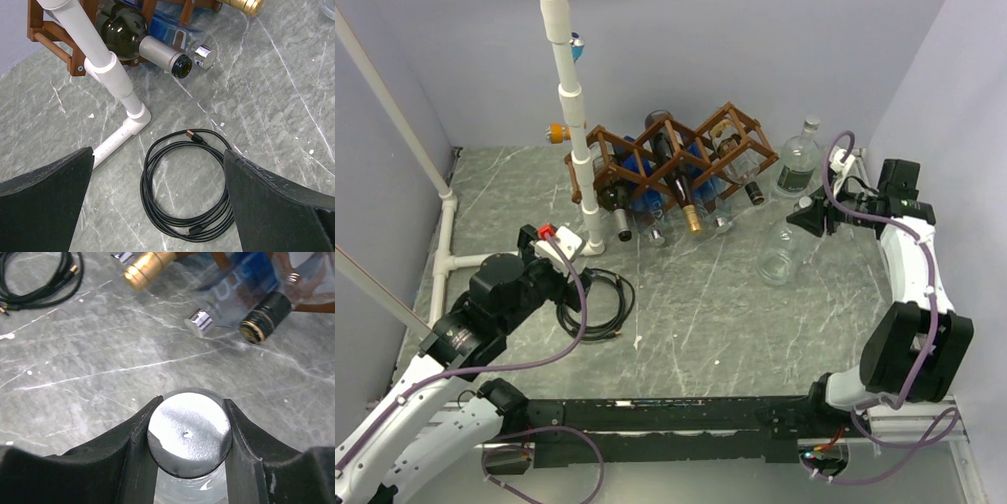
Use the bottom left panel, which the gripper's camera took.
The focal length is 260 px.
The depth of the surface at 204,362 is 38.6 cm.
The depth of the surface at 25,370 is 43.0 cm.
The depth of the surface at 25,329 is 45.5 cm.
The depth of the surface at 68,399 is 40.2 cm.
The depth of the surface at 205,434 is 9.8 cm.
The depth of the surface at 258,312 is 22.4 cm.
